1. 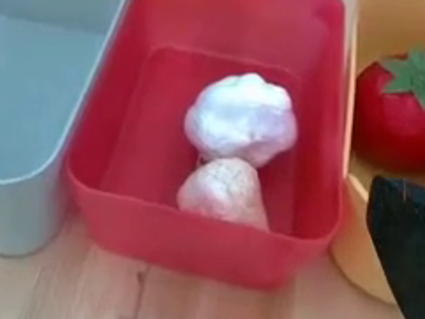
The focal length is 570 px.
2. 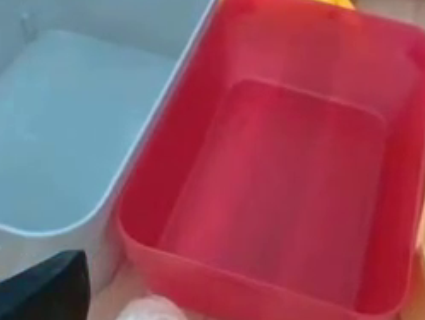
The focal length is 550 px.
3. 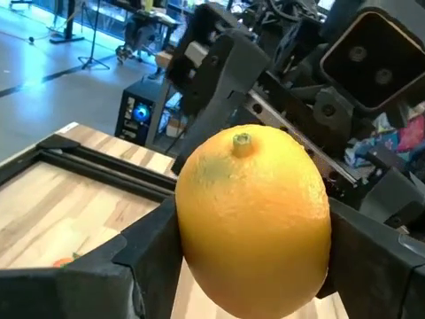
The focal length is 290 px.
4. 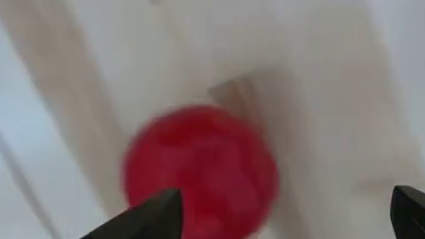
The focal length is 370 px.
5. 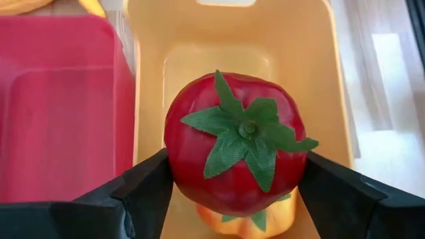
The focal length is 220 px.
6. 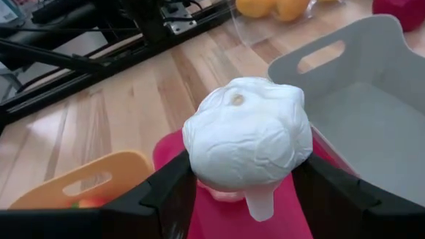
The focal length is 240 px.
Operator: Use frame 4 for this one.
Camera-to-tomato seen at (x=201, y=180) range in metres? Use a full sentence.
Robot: The camera sees the tomato seen at (x=201, y=180) at a depth of 0.153 metres.
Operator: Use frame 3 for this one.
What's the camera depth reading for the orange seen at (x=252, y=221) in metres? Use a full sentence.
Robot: From the look of it, the orange seen at (x=252, y=221) is 0.078 metres from the camera.
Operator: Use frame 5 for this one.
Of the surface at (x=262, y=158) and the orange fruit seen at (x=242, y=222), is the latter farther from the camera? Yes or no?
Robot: yes
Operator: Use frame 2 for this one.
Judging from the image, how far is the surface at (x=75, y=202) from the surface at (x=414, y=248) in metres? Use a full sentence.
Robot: The vector from the surface at (x=75, y=202) to the surface at (x=414, y=248) has a length of 0.179 metres.
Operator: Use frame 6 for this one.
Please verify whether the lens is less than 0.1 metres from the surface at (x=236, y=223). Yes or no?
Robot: no
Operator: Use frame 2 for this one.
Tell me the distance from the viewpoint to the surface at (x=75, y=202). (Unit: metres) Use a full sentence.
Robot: From the lens, the surface at (x=75, y=202) is about 0.306 metres away.
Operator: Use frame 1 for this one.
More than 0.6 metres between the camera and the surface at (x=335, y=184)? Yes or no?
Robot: no
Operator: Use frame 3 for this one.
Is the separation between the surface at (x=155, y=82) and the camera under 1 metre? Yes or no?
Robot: no
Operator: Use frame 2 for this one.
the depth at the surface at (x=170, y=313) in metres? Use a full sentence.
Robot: The camera is separated from the surface at (x=170, y=313) by 0.235 metres.
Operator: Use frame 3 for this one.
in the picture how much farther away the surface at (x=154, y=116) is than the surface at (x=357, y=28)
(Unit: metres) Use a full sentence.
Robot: The surface at (x=154, y=116) is more remote from the camera than the surface at (x=357, y=28) by 1.869 metres.
